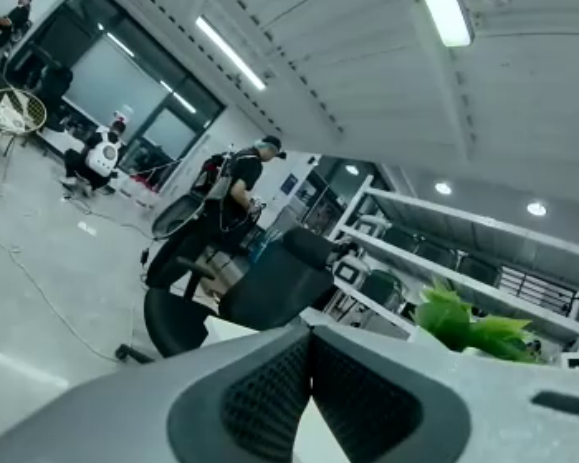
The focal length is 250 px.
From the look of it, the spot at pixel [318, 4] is 167cm from the camera.
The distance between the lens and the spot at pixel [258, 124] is 469cm.
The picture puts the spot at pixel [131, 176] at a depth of 376cm.
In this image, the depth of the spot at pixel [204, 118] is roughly 432cm.
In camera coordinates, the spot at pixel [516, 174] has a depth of 177cm.
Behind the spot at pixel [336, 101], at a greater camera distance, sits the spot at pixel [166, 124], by 111cm.
